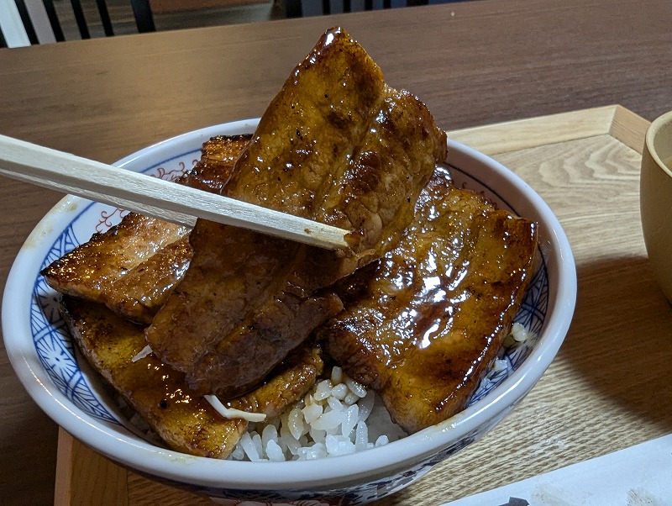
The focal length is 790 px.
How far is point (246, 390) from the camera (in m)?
0.208
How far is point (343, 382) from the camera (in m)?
0.219
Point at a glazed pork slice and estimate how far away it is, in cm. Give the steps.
Position in the image: (306, 177)
Edges: (192, 387), (384, 84)
Size in the image = √((384 - 192)² + (387 - 84)²) = 359 px
True size ≈ 9.0 cm
Depth = focal length · true size / size in the image = 790 · 9.0 / 359 = 19.8 cm
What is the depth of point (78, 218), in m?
0.241
